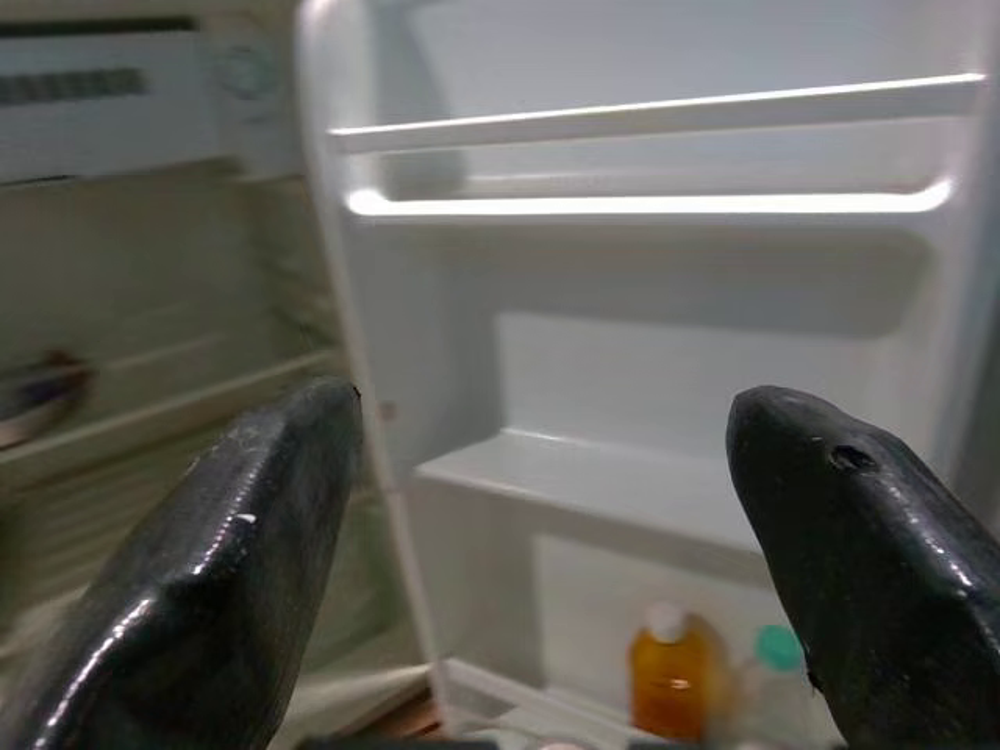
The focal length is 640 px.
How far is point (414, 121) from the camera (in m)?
0.438
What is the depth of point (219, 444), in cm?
7.2
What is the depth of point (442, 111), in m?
0.442
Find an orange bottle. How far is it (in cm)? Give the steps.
Location: (666, 675)
Opposite edges: (632, 671), (711, 671)
Apparent span = 711 - 632 = 79 px
Actual span ~ 6.4 cm
Distance = focal length * actual span / apparent span = 640 * 6.4 / 79 = 51.8 cm
